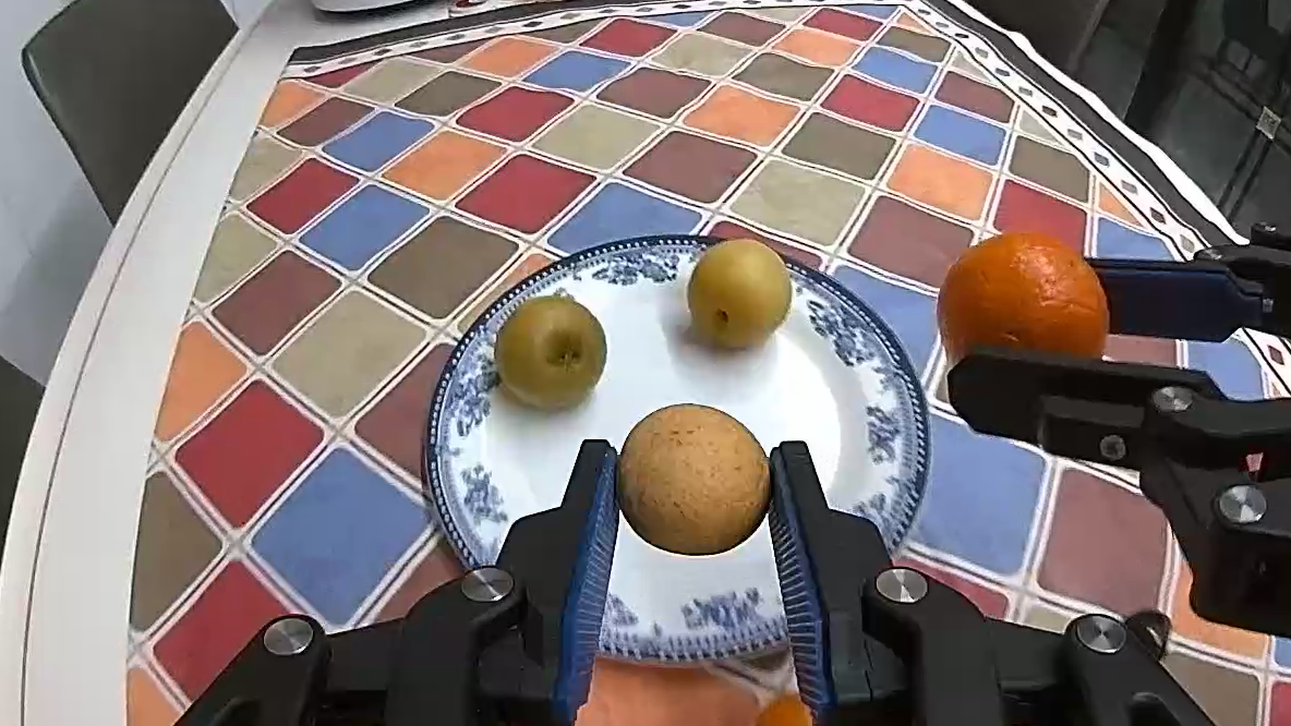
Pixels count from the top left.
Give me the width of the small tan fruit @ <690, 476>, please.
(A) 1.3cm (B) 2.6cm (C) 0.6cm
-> (B)
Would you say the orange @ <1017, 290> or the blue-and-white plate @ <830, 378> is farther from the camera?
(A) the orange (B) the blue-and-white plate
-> (B)
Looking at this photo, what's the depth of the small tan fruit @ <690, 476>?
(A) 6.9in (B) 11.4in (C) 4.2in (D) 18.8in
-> (C)
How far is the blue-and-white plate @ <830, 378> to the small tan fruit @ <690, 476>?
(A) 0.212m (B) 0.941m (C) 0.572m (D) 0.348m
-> (A)
